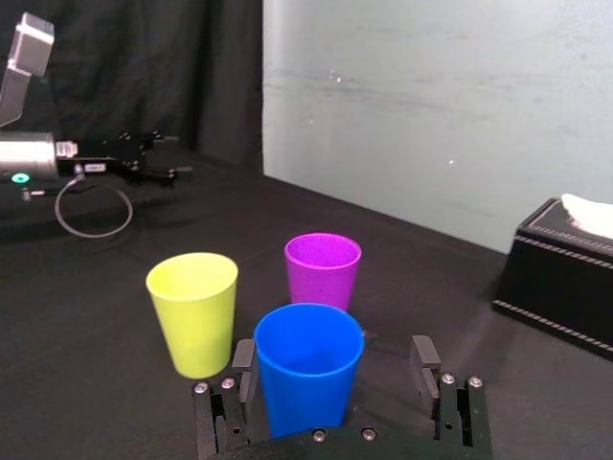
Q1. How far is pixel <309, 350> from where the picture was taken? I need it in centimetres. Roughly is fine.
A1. 26

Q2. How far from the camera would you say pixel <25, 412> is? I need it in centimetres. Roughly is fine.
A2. 26

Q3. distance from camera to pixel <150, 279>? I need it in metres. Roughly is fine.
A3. 0.27

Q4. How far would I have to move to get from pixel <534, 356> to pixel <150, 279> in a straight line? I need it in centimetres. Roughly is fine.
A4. 33

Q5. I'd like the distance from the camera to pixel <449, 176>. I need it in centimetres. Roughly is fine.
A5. 79

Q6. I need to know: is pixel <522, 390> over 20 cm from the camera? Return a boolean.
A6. true

